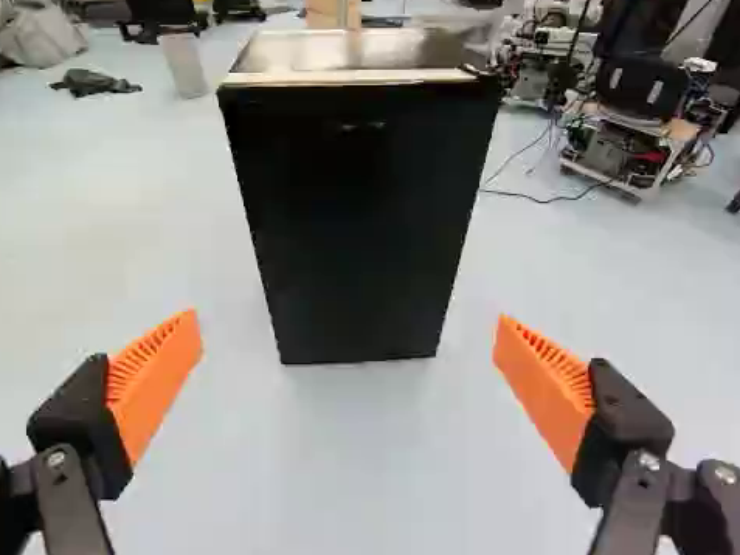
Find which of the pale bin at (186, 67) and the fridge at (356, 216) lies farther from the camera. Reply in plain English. Between the pale bin at (186, 67) and the fridge at (356, 216), the one lying at greater depth is the pale bin.
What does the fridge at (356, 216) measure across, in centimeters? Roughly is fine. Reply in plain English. Edge to edge, the fridge at (356, 216) spans 45cm.
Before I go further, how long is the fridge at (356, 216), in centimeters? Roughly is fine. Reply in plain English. The overall length of the fridge at (356, 216) works out to 84cm.
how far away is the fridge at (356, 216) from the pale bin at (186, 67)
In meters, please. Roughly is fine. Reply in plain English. The distance separating the pale bin at (186, 67) and the fridge at (356, 216) is roughly 2.51m.
